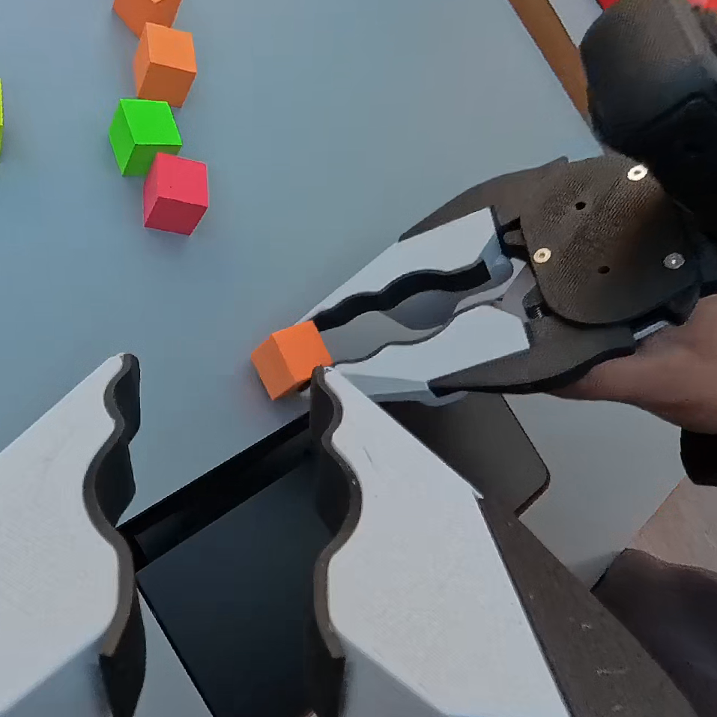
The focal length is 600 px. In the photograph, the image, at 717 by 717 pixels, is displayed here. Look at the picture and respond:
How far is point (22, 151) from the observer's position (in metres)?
0.27

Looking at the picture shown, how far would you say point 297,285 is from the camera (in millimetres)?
342

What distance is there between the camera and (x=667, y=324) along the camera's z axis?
0.25m

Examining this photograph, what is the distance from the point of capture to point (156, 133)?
293 millimetres

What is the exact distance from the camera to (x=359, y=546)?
84mm

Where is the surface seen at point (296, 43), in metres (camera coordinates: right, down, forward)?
(-0.046, -0.201, 0.418)

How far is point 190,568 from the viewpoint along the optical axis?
24.6 cm

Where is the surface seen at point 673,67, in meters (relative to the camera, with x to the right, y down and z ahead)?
(0.073, -0.069, 0.176)

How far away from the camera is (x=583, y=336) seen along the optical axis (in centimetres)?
24.7

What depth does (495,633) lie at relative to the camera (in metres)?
0.07

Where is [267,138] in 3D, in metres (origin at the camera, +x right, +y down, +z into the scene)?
(-0.058, -0.127, 0.370)

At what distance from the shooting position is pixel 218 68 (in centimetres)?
36.9
